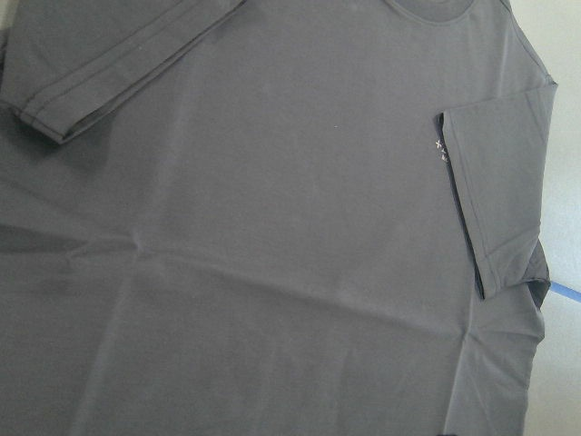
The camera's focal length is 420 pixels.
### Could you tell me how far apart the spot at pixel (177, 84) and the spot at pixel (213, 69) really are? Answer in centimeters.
2.7

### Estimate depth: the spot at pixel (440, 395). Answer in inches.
13.9

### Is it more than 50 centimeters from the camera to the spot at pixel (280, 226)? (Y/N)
N

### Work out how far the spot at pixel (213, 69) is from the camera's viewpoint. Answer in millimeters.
273

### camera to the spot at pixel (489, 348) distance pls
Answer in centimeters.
38.7

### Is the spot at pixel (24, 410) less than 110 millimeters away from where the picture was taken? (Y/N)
N

